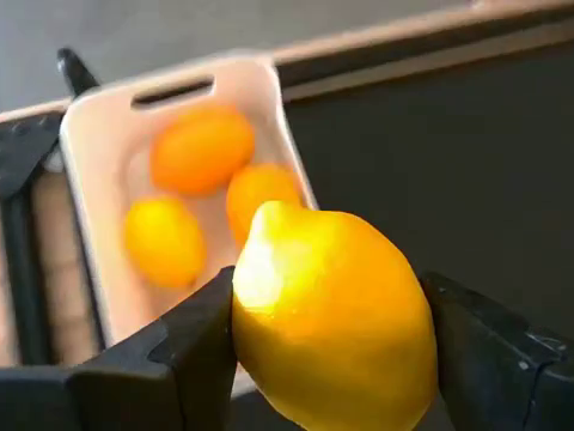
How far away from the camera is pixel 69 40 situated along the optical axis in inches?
52.65

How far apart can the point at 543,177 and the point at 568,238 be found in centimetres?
5.6

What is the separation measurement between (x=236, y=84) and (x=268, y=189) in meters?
0.077

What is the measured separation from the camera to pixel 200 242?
10.55 inches

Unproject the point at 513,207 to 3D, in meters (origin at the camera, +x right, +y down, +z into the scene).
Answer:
(0.193, -0.007, 0.323)

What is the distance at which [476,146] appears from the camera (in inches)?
13.20

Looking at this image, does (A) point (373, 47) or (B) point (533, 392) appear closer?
(B) point (533, 392)

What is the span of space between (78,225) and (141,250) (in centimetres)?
8.5

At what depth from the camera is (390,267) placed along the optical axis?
8.8cm

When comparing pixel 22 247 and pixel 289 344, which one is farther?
pixel 22 247

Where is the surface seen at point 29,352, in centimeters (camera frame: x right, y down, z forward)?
(-18.4, 9.8, 27.7)

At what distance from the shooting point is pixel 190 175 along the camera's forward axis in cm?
26.9

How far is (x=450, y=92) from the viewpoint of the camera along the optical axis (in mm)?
346

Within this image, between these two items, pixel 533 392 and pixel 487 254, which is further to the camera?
pixel 487 254

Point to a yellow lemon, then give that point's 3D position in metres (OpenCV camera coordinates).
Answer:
(329, 316), at (0.009, 0.021, 0.081)

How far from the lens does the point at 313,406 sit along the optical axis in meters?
0.084

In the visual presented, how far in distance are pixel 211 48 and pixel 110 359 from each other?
1.423m

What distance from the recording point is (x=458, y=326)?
0.079 meters
